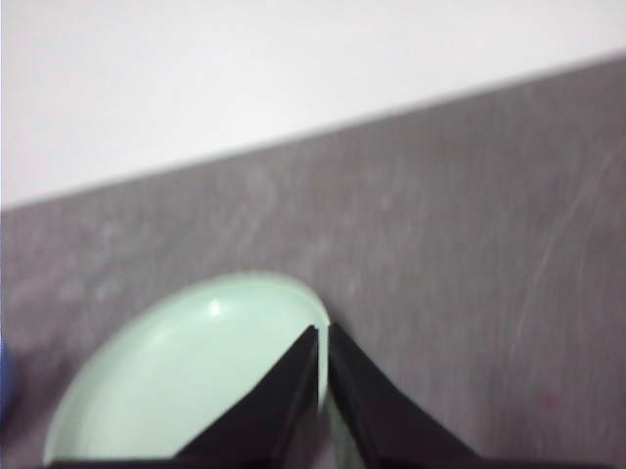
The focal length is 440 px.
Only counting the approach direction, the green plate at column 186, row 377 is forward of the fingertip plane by 17 cm.
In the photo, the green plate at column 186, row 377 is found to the left of the gripper.
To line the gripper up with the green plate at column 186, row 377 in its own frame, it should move 10 cm to the left and 15 cm down.
